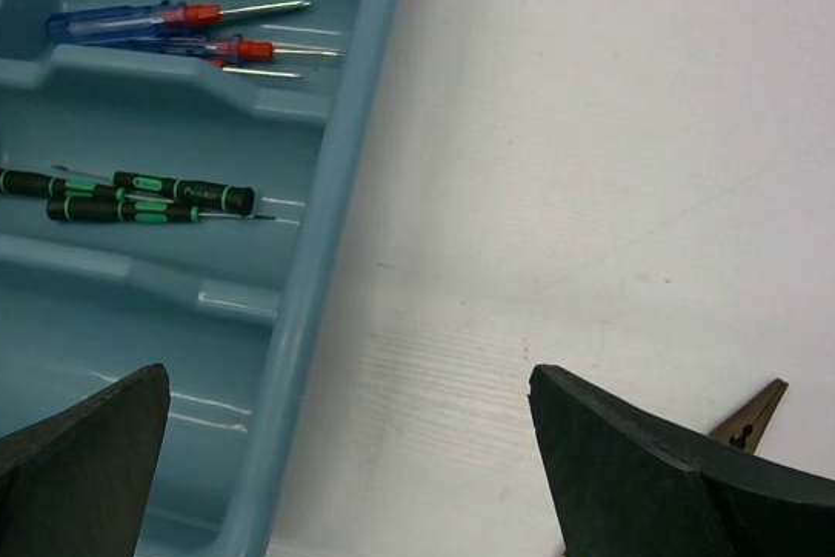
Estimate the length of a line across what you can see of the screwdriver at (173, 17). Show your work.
True size ≈ 19.1 cm
Edges: (48, 32), (309, 2)
Size in pixels = √((309 − 48)² + (32 − 2)²) = 263 px
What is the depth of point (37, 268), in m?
0.32
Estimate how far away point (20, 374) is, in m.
0.36
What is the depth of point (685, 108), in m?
0.38
